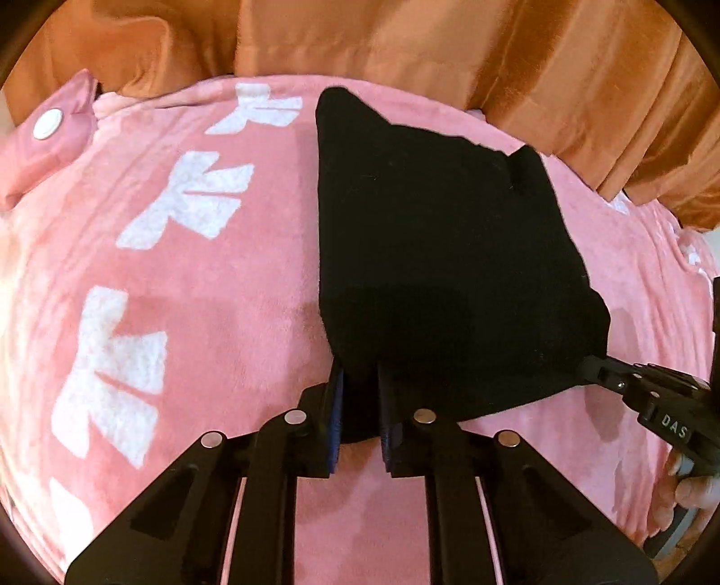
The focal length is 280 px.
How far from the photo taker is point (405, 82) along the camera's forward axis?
264mm

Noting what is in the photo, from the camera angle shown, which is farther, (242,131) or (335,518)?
(242,131)

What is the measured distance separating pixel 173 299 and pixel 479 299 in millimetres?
176

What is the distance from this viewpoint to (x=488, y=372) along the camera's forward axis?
0.133 meters

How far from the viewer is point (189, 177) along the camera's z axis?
18.6 cm

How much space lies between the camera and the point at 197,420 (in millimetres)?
111

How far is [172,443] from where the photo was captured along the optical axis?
0.335 feet

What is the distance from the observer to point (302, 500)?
102 millimetres

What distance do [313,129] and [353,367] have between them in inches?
9.24

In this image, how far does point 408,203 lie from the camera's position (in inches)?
6.04

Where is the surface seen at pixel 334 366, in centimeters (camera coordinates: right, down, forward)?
(-1.0, 2.9, 11.3)

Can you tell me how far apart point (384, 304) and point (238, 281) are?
0.087 meters

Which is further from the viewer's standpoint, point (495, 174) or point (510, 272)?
point (495, 174)

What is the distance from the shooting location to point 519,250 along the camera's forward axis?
164 mm

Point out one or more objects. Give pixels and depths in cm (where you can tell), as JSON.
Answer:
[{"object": "orange curtain", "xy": [495, 59]}, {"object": "folded black garment", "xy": [441, 252], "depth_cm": 14.6}, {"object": "pink fleece blanket", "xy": [225, 315], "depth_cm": 14.1}, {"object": "white snap button", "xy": [47, 126]}]

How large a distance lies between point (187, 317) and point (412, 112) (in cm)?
31.5

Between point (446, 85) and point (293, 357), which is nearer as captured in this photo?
point (293, 357)

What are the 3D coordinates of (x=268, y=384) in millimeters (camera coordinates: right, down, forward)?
(-45, 44, 127)
